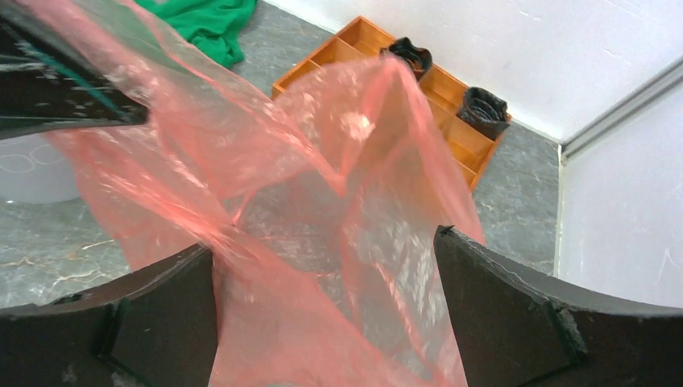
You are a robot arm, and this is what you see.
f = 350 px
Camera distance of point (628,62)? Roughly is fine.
Approx. 0.56 meters.
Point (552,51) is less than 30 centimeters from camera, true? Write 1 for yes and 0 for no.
0
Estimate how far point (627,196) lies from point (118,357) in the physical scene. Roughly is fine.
Approx. 0.68 meters.
